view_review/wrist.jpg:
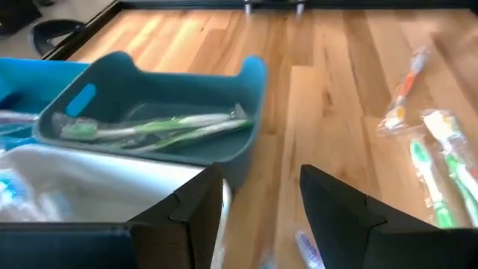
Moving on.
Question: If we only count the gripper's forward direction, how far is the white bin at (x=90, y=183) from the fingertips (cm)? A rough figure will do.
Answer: The white bin at (x=90, y=183): 9 cm.

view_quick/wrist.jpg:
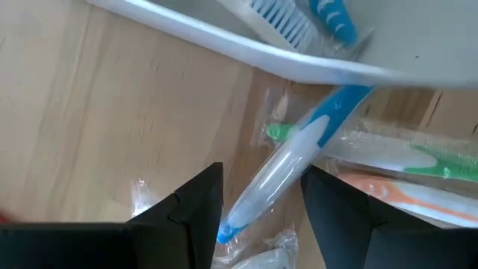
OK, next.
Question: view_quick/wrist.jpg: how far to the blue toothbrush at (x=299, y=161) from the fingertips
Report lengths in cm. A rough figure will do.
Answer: Something like 2 cm.

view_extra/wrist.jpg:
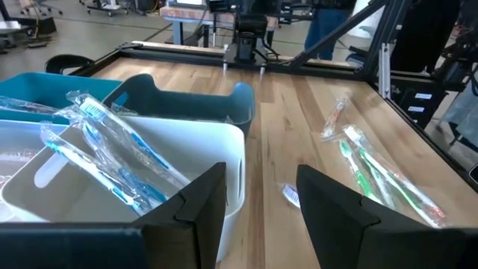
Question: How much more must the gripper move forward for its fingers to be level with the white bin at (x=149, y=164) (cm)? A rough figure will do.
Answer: Still 16 cm.

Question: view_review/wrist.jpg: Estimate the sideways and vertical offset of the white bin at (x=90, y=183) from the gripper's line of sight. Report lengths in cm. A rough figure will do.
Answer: Move 14 cm left and 6 cm down to align with the white bin at (x=90, y=183).

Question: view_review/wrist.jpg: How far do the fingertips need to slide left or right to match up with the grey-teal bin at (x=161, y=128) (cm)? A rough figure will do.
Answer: It's 10 cm left.

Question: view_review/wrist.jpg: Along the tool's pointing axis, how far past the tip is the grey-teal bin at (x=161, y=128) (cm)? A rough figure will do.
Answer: 16 cm.

